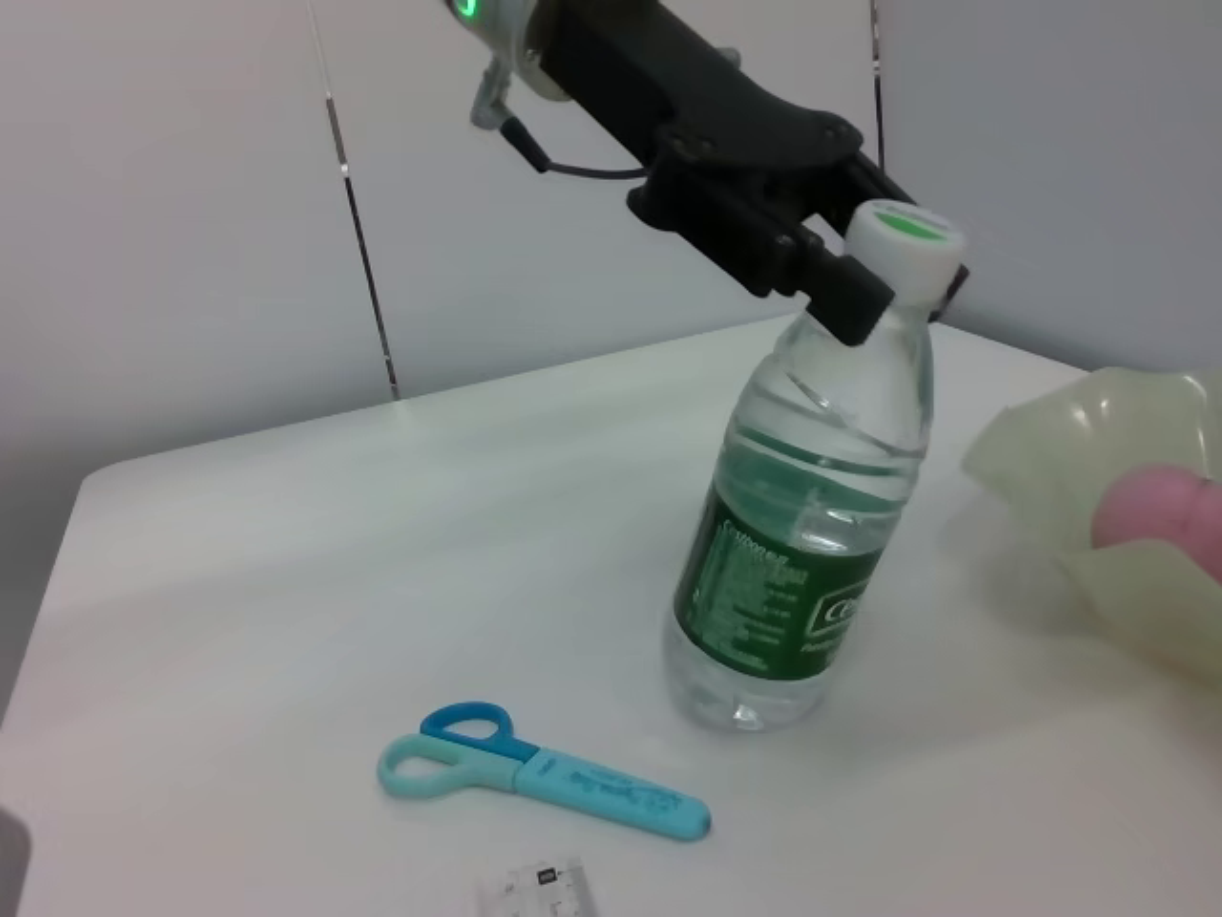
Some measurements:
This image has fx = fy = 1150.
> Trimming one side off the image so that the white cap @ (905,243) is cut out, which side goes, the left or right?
right
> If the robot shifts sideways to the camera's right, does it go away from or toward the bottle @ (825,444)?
toward
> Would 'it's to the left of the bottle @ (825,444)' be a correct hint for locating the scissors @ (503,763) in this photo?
yes
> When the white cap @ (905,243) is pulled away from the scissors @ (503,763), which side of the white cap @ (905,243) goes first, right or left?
right
